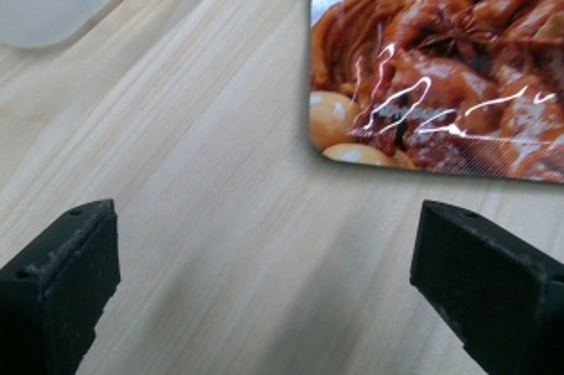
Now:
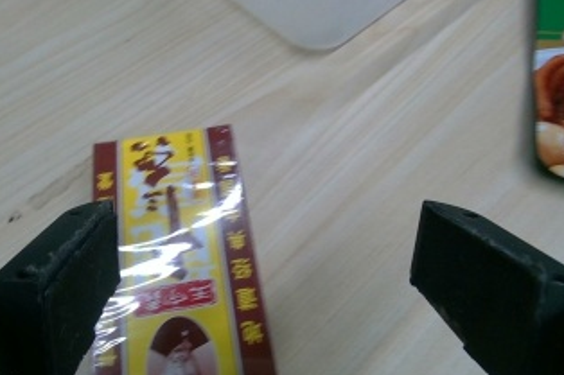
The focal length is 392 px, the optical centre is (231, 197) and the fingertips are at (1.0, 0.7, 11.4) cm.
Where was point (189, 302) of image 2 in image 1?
out of view
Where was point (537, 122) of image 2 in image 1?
[311, 93]
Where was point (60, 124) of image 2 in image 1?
out of view
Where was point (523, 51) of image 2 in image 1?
[302, 3]
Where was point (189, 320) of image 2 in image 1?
out of view
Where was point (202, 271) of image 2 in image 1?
out of view
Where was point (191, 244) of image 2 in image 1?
out of view
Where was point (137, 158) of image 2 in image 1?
out of view
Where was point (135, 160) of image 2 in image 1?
out of view
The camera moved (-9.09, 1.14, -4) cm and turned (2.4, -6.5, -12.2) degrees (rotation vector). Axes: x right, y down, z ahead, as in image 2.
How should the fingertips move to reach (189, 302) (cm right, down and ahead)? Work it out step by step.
In image 1: out of view, so can't triangulate
Estimated depth ≈ 13.6 cm
Right of the camera = (x − centre x) × depth ÷ focal length = (189 − 231) × 13.6 ÷ 392 = -1.5 cm
Down from the camera = (y − centre y) × depth ÷ focal length = (302 − 197) × 13.6 ÷ 392 = 3.6 cm
Offset = (right, down, depth) − fingertips = (-1.5, 3.6, 13.6) − (1.0, 0.7, 11.4) = (-2.5, 2.9, 2.2) cm
Is that point where the fingertips would close? no
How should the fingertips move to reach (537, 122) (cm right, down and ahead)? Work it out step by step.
In image 1: (311, 93)
Lens distortion: small
Without the rotation = (311, 93) rotated by (-2.4, 6.5, 12.2) degrees = (377, 132)
Disparity in x = 377 − 537 = -160 px
Pixels from centre = 377 − 231 = 146 px
Depth = (focal length × move right − pixels from centre × move ahead) ÷ disparity = (392 × (-9.09) − 146 × (-4)) ÷ (-160) = (-3563.28 − (-584)) ÷ (-160) = -2979.28 ÷ (-160) = 18.6 cm
Right of the camera ≈ 14.7 cm
Down from the camera ≈ -3.6 cm
Offset = (right, down, depth) − fingertips = (14.7, -3.6, 18.6) − (1.0, 0.7, 11.4) = (13.7, -4.3, 7.2) cm
Is that point where the fingertips would close? no
